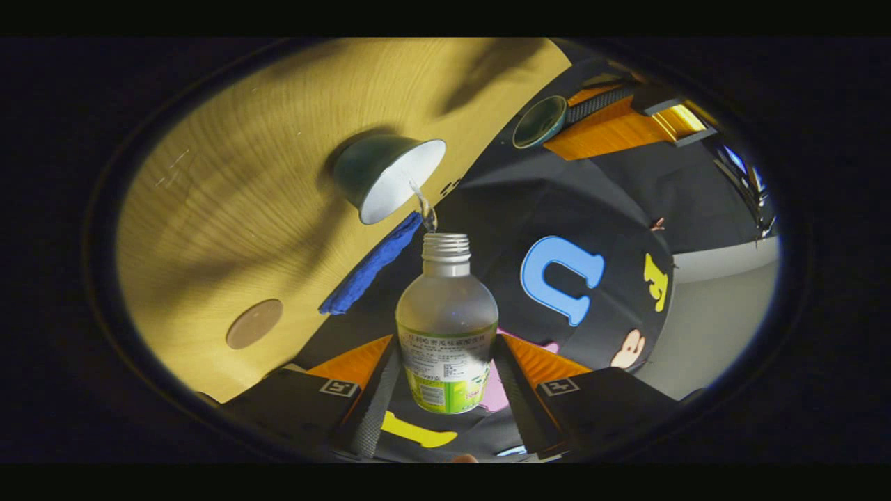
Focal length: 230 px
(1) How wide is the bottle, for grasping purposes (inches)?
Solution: 2.2 in.
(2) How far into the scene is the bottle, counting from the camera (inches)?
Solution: 4.5 in.
